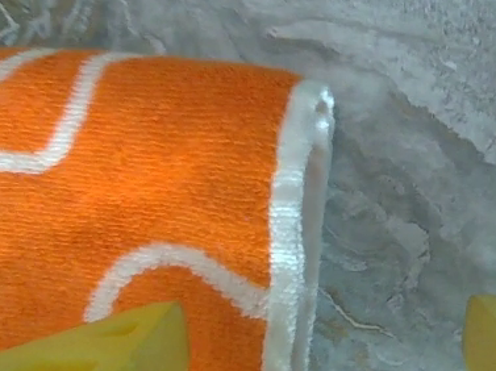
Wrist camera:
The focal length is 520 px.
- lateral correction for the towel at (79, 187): left
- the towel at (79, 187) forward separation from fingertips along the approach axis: 1.7 inches
